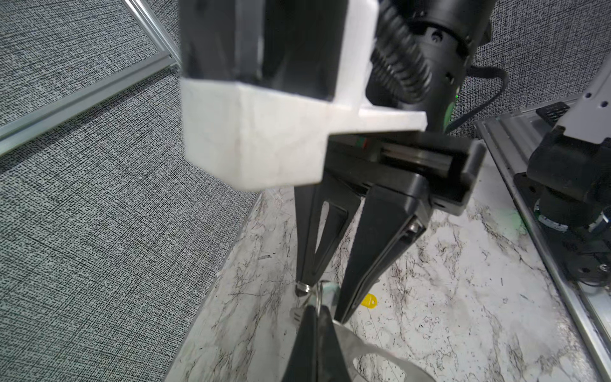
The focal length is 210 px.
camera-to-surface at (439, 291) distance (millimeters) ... 354
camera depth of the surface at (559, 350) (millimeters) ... 259
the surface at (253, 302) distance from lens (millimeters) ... 503
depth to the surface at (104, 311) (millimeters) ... 440
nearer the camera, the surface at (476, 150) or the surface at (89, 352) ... surface at (476, 150)
